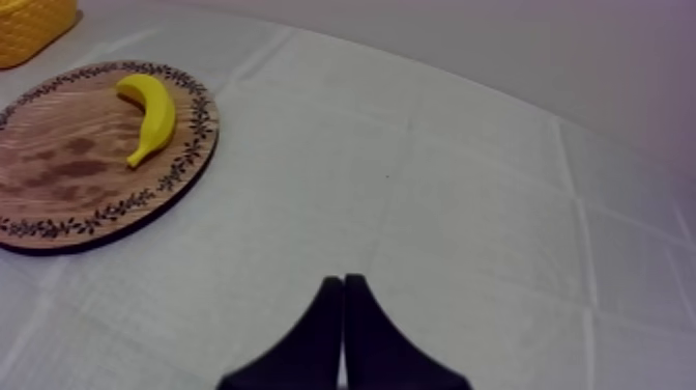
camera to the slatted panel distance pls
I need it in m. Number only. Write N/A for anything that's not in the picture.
N/A

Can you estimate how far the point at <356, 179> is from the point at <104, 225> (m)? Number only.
0.235

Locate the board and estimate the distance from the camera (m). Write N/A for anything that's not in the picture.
<62, 180>, 0.296m

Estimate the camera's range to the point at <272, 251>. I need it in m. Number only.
0.311

